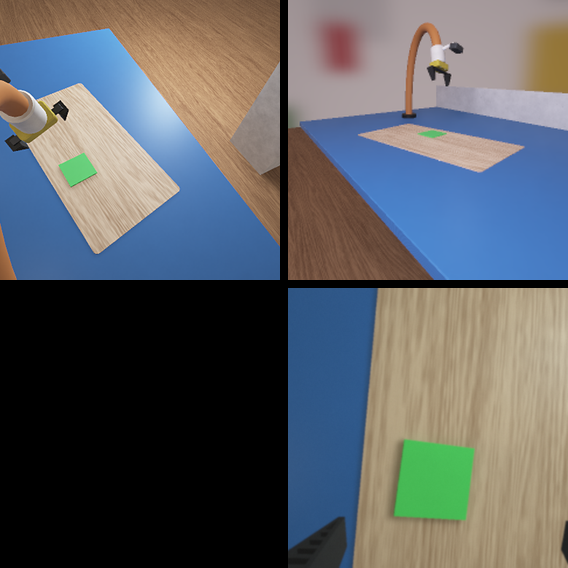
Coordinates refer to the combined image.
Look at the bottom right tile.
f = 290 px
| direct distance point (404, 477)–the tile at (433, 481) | 3.6 centimetres. |
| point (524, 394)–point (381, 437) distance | 20.1 centimetres. |
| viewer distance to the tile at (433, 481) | 34.8 centimetres. |
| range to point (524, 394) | 38.6 centimetres. |
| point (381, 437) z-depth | 33.9 centimetres. |
